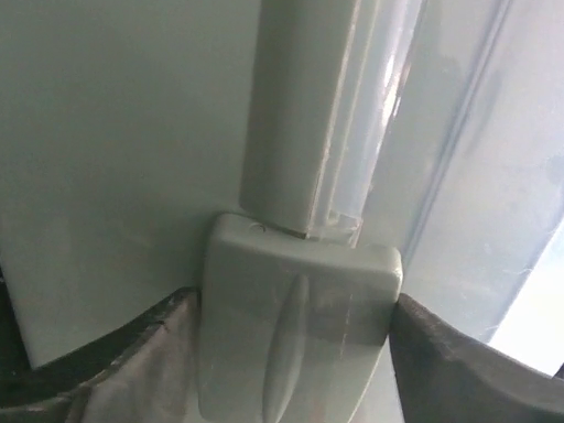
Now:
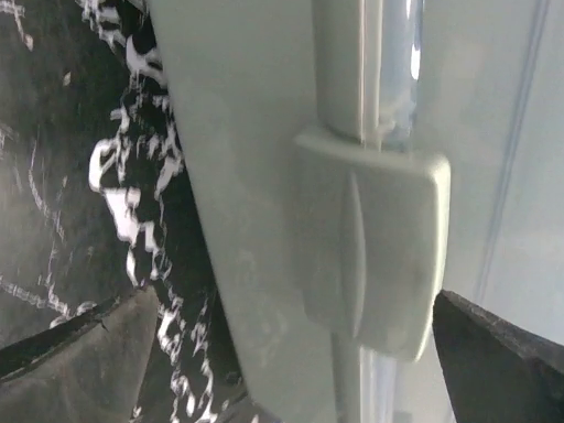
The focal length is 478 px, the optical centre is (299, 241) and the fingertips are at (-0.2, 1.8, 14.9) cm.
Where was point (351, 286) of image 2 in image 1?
[278, 384]
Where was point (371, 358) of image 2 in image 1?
out of view
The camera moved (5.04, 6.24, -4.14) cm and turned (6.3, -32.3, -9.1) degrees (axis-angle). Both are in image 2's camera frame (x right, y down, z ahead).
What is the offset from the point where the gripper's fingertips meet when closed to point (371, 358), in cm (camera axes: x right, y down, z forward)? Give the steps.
In image 1: out of view, so can't triangulate
Depth ~ 20.9 cm
Right of the camera = (x - centre x) * depth / focal length = (371 - 299) * 20.9 / 478 = 3.1 cm
Down from the camera = (y - centre y) * depth / focal length = (358 - 241) * 20.9 / 478 = 5.1 cm
From the fingertips = (right, down, depth) - fingertips = (3.1, 5.1, 20.9) - (-0.2, 1.8, 14.9) = (3.3, 3.3, 6.0) cm
Between the fingers? no
